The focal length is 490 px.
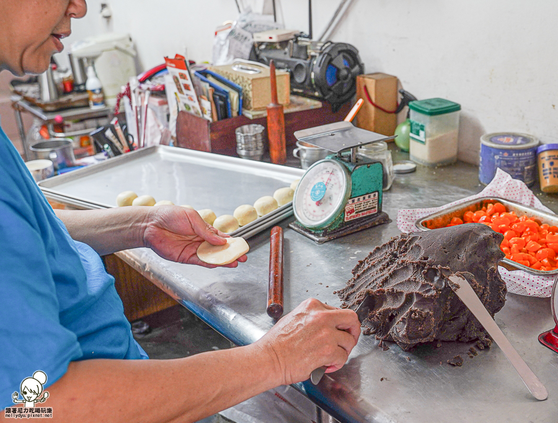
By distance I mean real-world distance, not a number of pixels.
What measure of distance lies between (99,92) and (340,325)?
387 centimetres

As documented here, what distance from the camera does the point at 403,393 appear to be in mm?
865

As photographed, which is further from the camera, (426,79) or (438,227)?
(426,79)

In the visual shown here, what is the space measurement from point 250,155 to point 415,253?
1.32 m

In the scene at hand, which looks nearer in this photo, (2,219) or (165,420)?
(2,219)

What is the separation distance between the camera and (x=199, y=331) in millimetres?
2262

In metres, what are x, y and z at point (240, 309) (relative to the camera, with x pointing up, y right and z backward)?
(-0.23, -0.09, -1.16)

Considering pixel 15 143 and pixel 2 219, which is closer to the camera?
pixel 2 219

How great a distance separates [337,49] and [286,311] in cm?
154

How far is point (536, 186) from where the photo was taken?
5.89ft

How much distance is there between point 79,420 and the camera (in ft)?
2.23

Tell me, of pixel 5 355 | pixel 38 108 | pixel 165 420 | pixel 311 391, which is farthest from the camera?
pixel 38 108

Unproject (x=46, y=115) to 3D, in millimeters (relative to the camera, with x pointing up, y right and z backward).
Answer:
(782, -1899, -3984)

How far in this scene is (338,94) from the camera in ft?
7.74

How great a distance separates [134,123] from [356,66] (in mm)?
1391

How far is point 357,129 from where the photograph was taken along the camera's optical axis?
60.0 inches

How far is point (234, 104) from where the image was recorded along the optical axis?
227 centimetres

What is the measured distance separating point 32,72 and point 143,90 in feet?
6.70

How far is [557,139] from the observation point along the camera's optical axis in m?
1.76

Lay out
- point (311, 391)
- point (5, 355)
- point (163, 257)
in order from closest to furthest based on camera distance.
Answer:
1. point (5, 355)
2. point (311, 391)
3. point (163, 257)

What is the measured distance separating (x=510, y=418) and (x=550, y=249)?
1.85 feet

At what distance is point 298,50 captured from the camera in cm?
241

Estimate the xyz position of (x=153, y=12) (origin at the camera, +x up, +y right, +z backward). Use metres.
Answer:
(1.72, -1.08, -4.21)
